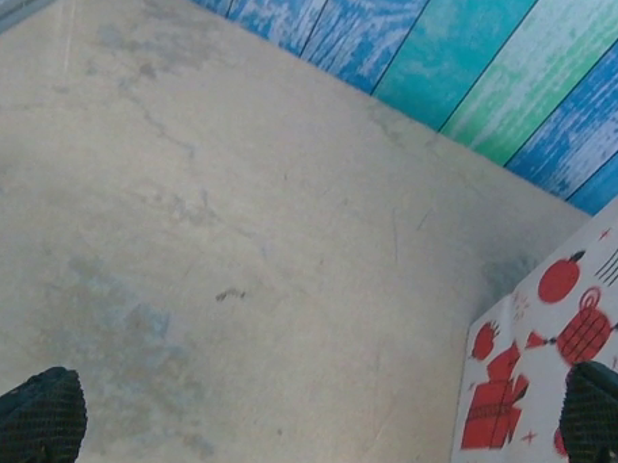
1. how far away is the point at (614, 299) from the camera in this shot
approximately 275 mm
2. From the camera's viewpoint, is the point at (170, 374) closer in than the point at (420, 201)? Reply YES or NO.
YES
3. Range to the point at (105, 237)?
approximately 352 mm
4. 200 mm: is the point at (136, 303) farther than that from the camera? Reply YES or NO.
YES
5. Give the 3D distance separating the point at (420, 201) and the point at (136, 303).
approximately 300 mm
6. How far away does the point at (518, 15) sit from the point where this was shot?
approximately 536 mm
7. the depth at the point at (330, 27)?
approximately 586 mm
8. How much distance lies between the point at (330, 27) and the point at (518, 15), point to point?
approximately 201 mm
